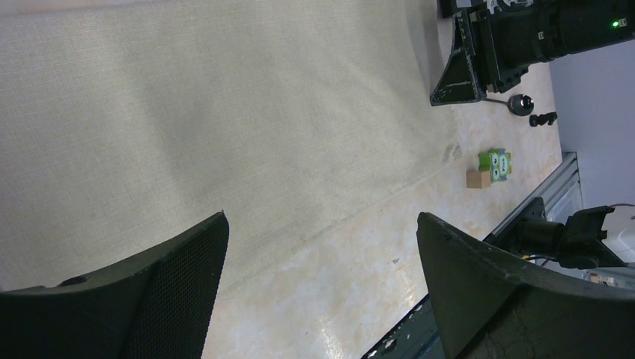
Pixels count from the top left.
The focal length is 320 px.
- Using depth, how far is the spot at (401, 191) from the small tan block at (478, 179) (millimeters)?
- 152 mm
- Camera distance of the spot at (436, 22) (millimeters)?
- 446 mm
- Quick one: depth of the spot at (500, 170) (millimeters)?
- 521 mm
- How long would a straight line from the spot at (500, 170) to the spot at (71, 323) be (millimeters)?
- 572 mm
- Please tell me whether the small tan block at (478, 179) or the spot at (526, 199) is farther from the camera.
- the spot at (526, 199)
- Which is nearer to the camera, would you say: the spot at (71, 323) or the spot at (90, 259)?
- the spot at (71, 323)
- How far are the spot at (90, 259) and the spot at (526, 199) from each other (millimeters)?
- 682 mm
